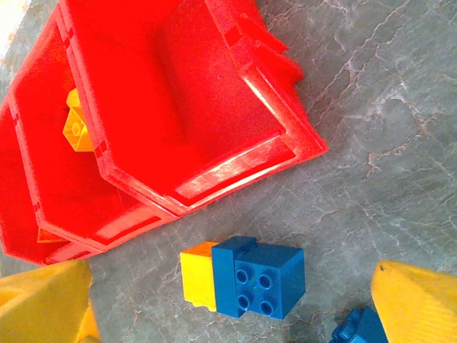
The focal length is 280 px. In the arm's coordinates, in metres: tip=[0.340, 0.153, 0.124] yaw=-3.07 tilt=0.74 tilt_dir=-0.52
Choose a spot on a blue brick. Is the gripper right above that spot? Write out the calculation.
Blue brick: at (260, 279)
Spot straight below the gripper: (333, 215)
Gap right in the picture ≈ -0.028 m
Gap up in the picture ≈ -0.034 m
Picture right, in the arm's axes = (cos(yaw), sin(yaw)) = (cos(-3.07), sin(-3.07)) = (-0.997, -0.072)
Picture up, in the arm's axes = (-sin(yaw), cos(yaw)) = (0.072, -0.997)
Move = gap right × picture right + gap up × picture up = -0.028 × (-0.997, -0.072) + (-0.034) × (0.072, -0.997) = (0.025, 0.036) m
New position = tip + move = (0.340, 0.153) + (0.025, 0.036) = (0.365, 0.189) m
Length of the move = √(0.025² + 0.036²) = 0.044 m
Lined up (within 0.02 m)? 0.044 ≥ 0.02, so no
